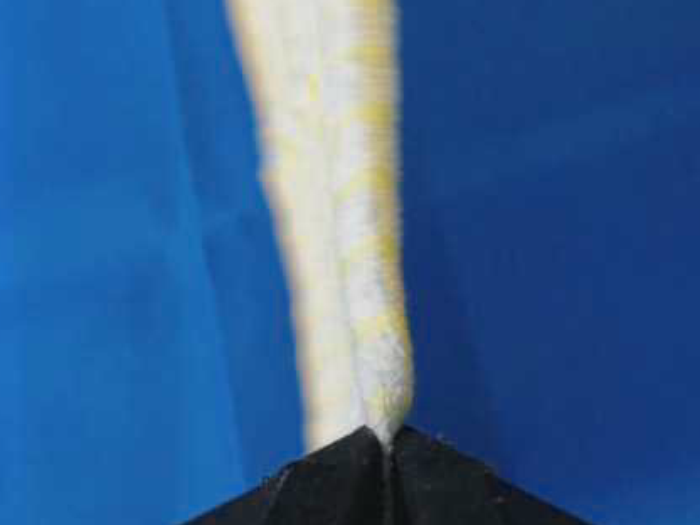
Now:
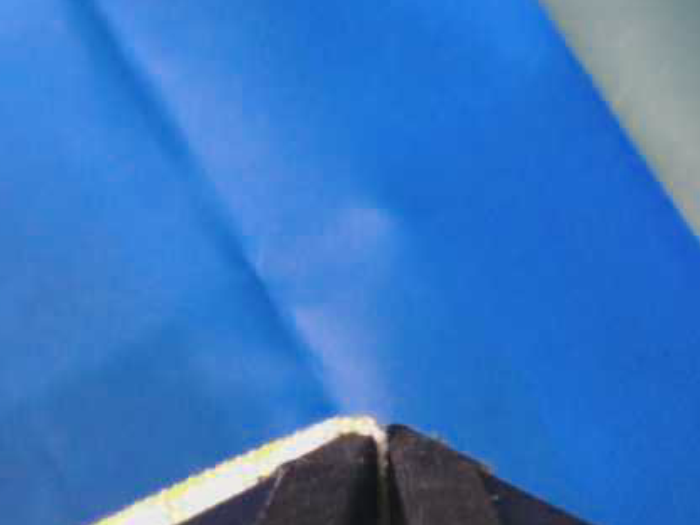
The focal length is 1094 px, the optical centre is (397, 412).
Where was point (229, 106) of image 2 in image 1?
out of view
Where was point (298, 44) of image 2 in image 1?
out of view
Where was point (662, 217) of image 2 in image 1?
out of view
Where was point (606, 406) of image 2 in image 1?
out of view
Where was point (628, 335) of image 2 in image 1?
out of view
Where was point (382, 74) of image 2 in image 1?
out of view
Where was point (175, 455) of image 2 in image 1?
out of view
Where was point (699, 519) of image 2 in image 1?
out of view
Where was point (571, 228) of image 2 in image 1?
out of view
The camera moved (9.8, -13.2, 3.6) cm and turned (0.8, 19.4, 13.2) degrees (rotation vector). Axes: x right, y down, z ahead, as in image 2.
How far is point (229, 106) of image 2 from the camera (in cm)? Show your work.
Match in image 1: out of view, so can't triangulate
Depth by eye ≈ 33.3 cm
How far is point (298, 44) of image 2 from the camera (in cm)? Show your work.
Match in image 1: out of view, so can't triangulate
Depth by eye ≈ 34.1 cm
